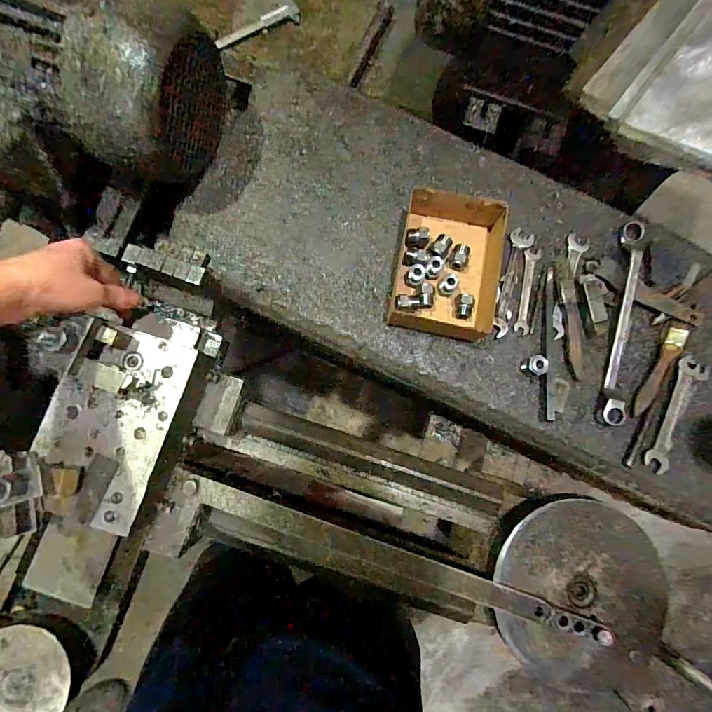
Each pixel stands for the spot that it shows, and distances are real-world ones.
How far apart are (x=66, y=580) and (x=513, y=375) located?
51.9 centimetres

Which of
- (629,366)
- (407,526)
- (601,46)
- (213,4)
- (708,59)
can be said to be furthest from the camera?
(213,4)

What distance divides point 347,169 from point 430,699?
1.50 metres

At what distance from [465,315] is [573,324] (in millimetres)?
136

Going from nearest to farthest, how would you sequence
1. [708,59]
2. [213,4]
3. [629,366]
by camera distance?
[708,59], [629,366], [213,4]

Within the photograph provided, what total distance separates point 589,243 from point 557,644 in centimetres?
46.0

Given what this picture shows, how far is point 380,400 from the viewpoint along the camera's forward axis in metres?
0.59

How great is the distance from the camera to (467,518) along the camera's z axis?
0.45 metres

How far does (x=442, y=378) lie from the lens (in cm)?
47.9

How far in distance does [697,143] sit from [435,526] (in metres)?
0.54

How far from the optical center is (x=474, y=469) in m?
0.59

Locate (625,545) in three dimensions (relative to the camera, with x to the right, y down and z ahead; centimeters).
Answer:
(28.9, 20.3, 42.6)

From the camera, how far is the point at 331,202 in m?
0.51

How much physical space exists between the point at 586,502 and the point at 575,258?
29.6 cm

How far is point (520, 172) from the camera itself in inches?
20.90

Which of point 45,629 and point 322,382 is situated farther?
point 322,382

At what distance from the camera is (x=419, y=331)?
1.562ft

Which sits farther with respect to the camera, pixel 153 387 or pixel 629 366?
pixel 629 366

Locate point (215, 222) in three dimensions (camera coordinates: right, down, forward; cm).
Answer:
(-17.8, -16.9, 50.4)

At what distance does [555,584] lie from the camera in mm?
415

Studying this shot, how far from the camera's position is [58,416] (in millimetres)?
370

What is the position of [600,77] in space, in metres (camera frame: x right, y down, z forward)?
(0.250, -0.284, 0.405)

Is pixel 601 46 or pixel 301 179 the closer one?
pixel 601 46
